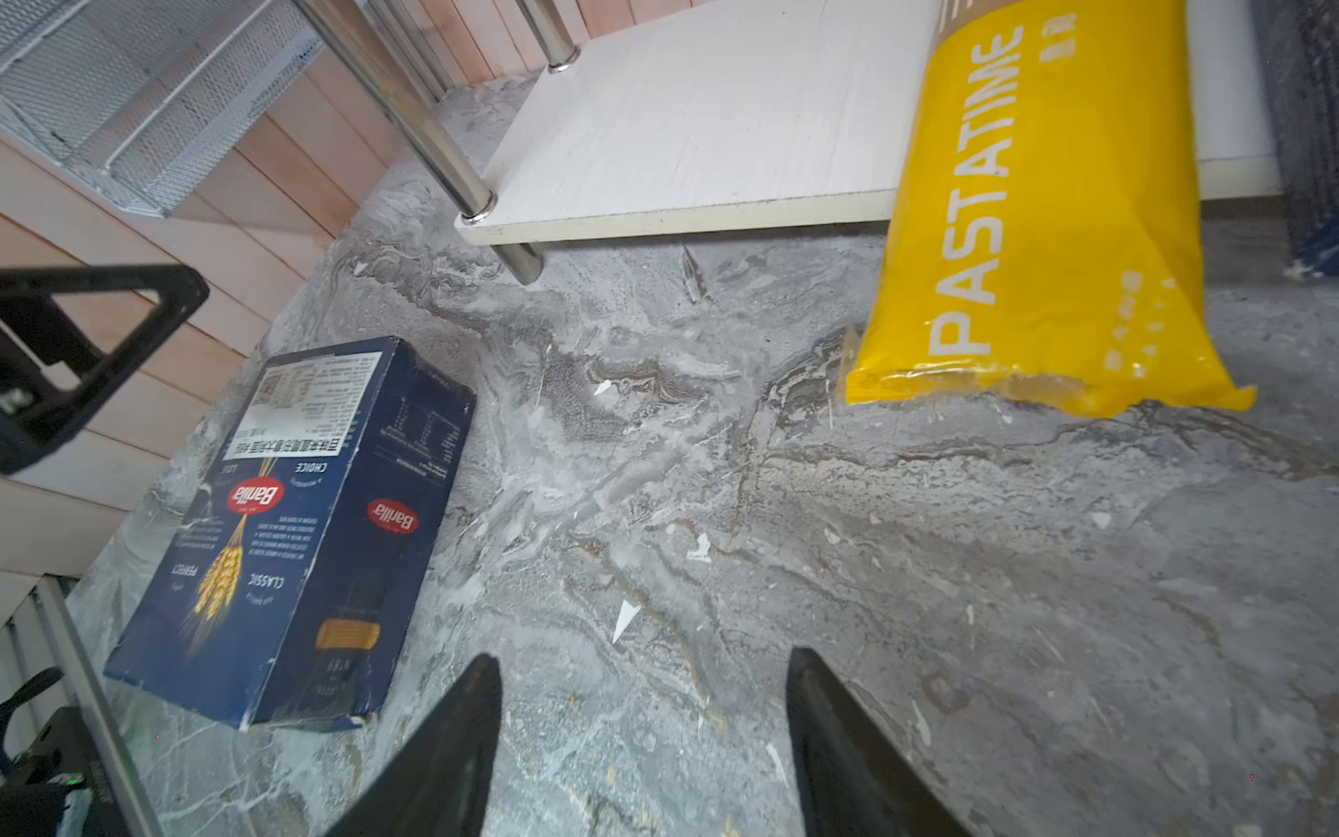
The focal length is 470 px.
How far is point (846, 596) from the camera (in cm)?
19.6
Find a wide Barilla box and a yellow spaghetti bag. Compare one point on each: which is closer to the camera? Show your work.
Wide Barilla box: pixel (267, 626), depth ~ 22.5 cm
Yellow spaghetti bag: pixel (1043, 289), depth ~ 12.8 cm
Comparison: 12.8 < 22.5
Closer: yellow spaghetti bag
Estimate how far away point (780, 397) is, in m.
0.249
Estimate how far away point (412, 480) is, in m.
0.286
